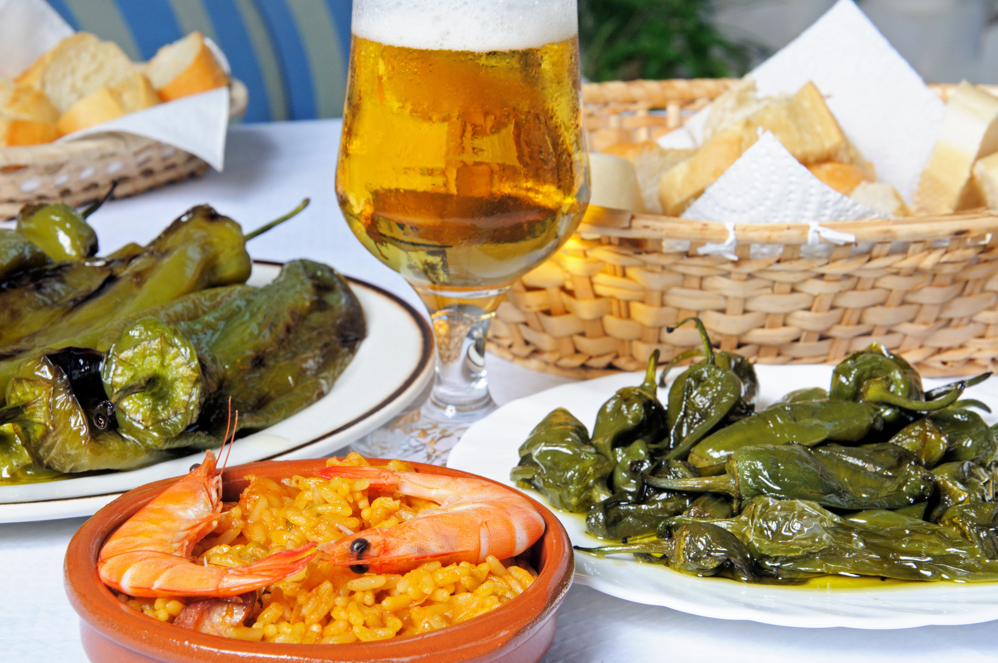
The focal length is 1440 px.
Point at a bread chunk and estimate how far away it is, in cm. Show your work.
Pixel: (746, 128)
Edge pixels: (663, 178), (832, 116)
Apparent span = √((832 - 663)² + (178 - 116)²) = 180 px
True span ≈ 7.6 cm
Depth = focal length · true span / apparent span = 1440 · 7.6 / 180 = 60.8 cm
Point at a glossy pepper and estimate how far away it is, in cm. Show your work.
Pixel: (814, 477)
Edge pixels: (645, 477), (930, 479)
Apparent span = √((930 - 645)² + (479 - 477)²) = 285 px
True span ≈ 7.9 cm
Depth = focal length · true span / apparent span = 1440 · 7.9 / 285 = 39.9 cm
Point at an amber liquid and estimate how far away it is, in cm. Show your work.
Pixel: (462, 161)
Edge pixels: (336, 183), (582, 139)
Apparent span = √((582 - 336)² + (183 - 139)²) = 250 px
True span ≈ 7.8 cm
Depth = focal length · true span / apparent span = 1440 · 7.8 / 250 = 44.9 cm
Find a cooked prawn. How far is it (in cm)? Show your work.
Pixel: (441, 527)
Edge pixels: (319, 547), (543, 519)
Apparent span = √((543 - 319)² + (547 - 519)²) = 226 px
True span ≈ 5.6 cm
Depth = focal length · true span / apparent span = 1440 · 5.6 / 226 = 35.7 cm
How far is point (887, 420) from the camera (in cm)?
43.5
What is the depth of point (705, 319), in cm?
51.1
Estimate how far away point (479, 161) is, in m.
0.443
